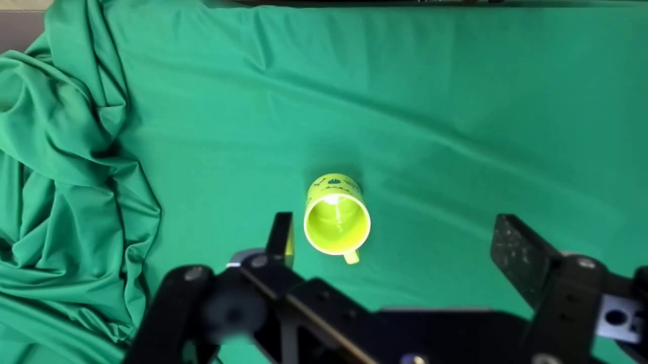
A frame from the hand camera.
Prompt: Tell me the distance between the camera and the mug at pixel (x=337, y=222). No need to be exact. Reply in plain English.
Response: 556 millimetres from the camera.

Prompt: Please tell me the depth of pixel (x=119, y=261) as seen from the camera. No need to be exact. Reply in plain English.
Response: The camera is 563 millimetres from pixel (x=119, y=261).

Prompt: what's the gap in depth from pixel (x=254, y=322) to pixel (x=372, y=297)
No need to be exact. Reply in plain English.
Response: 506 millimetres, approximately.

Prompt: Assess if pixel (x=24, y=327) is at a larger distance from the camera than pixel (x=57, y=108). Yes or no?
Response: yes

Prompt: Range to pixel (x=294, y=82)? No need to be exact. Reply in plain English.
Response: The camera is 511 millimetres from pixel (x=294, y=82).

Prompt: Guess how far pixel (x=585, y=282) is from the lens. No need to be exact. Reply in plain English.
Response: Its depth is about 103 millimetres.

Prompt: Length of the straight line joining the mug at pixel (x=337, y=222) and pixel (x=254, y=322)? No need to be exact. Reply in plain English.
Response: Approximately 443 millimetres.

